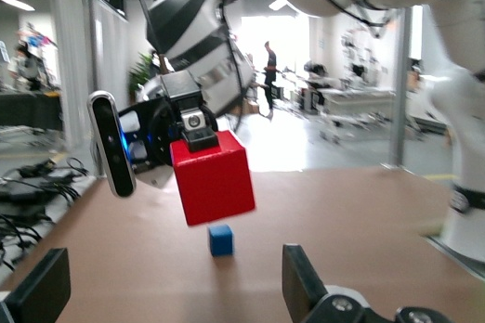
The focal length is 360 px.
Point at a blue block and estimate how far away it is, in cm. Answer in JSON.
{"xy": [220, 239], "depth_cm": 80.3}
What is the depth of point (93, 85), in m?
1.389
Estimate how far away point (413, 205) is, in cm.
106.0
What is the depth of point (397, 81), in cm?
149.1
